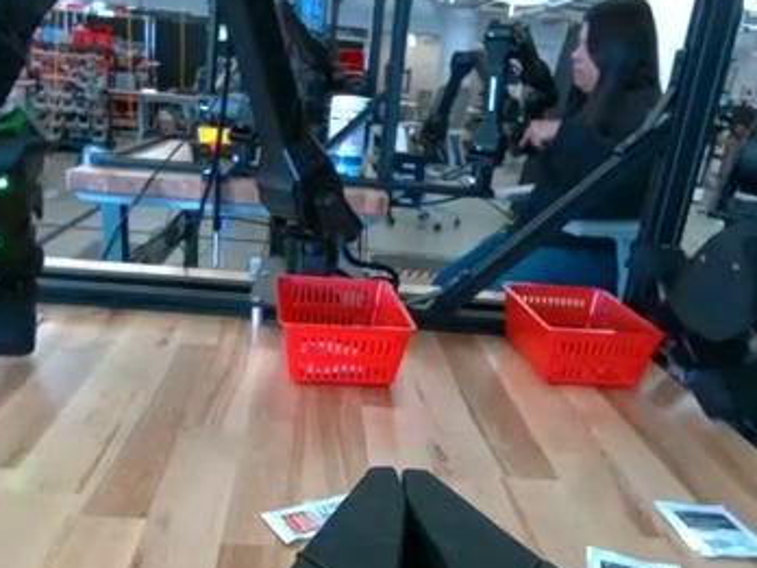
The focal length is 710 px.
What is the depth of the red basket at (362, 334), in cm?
59.1
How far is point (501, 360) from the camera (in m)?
0.70
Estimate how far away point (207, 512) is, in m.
0.42
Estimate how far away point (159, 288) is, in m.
0.79
